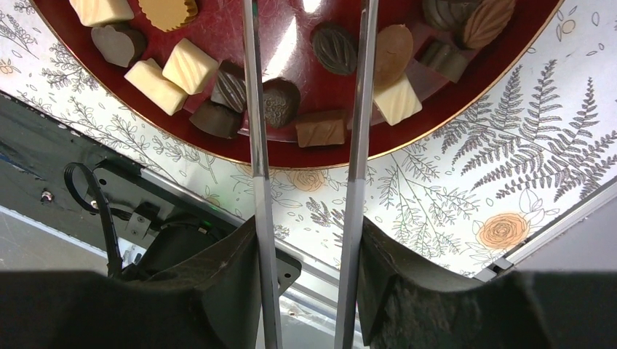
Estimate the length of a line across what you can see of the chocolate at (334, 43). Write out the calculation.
Actual size ~ 2.8 cm
Endpoints: (334, 24), (334, 73)
Apparent size = 73 - 24 = 49 px
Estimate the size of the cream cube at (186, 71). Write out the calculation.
Actual size ~ 2.7 cm
Endpoints: (177, 85), (201, 50)
Apparent size = sqrt((201 - 177)**2 + (85 - 50)**2) = 42 px
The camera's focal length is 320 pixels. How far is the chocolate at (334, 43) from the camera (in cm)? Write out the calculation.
Distance from the camera = focal length * actual size / apparent size = 320 * 2.8 / 49 = 18.3 cm
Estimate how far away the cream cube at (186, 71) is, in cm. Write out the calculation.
Distance from the camera = focal length * actual size / apparent size = 320 * 2.7 / 42 = 20.6 cm
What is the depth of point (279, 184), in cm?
26.0
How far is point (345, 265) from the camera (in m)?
0.12
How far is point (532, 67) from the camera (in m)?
0.20
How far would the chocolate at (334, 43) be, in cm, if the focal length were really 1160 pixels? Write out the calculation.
Distance from the camera = focal length * actual size / apparent size = 1160 * 2.8 / 49 = 66.3 cm
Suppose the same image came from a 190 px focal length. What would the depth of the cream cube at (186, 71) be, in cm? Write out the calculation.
Distance from the camera = focal length * actual size / apparent size = 190 * 2.7 / 42 = 12.2 cm
